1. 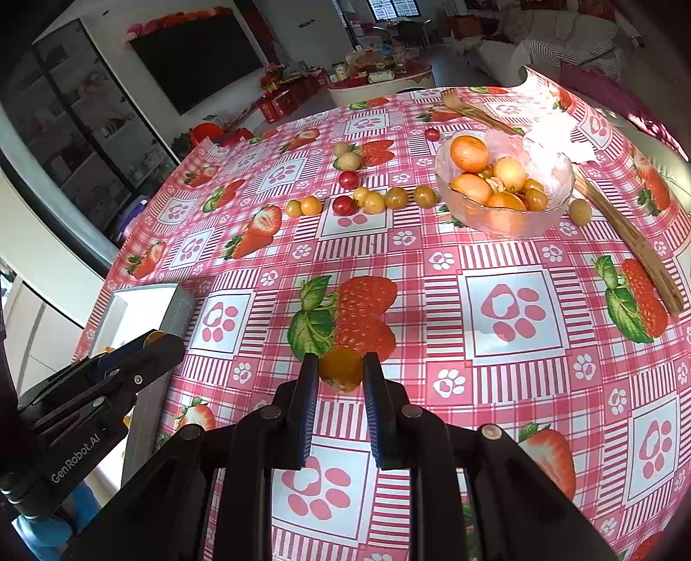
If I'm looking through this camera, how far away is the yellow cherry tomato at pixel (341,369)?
roughly 11.1 centimetres
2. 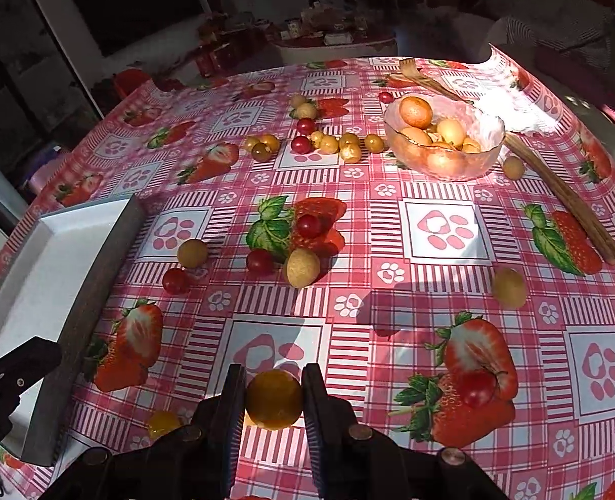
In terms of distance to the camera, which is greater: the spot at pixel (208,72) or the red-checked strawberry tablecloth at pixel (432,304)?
the spot at pixel (208,72)
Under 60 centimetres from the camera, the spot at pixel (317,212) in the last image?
yes
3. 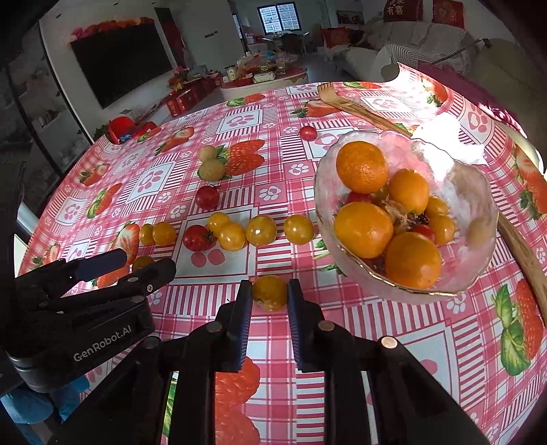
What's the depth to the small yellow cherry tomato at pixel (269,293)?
roughly 11.2 centimetres
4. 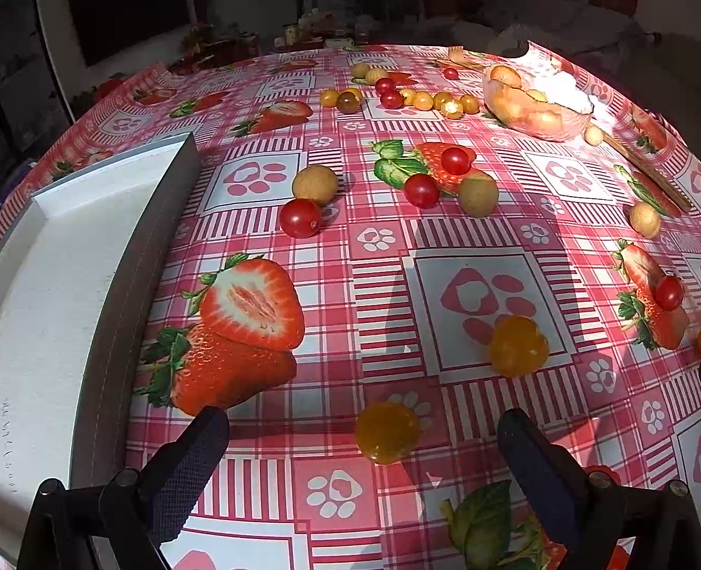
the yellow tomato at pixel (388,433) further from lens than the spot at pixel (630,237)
no
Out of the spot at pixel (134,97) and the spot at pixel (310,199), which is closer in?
the spot at pixel (310,199)
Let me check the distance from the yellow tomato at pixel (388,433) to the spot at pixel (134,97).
roughly 62.4 centimetres
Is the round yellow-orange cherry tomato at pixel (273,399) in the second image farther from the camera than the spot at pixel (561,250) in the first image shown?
no
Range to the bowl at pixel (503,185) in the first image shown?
roughly 18.5 centimetres
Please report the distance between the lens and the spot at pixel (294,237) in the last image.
roughly 17.1 centimetres
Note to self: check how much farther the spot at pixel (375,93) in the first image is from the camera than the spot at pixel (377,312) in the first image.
roughly 104.3 centimetres
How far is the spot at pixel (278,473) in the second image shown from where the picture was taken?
roughly 14.3 centimetres
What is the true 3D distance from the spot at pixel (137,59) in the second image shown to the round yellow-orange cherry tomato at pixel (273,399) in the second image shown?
roughly 307.4 centimetres
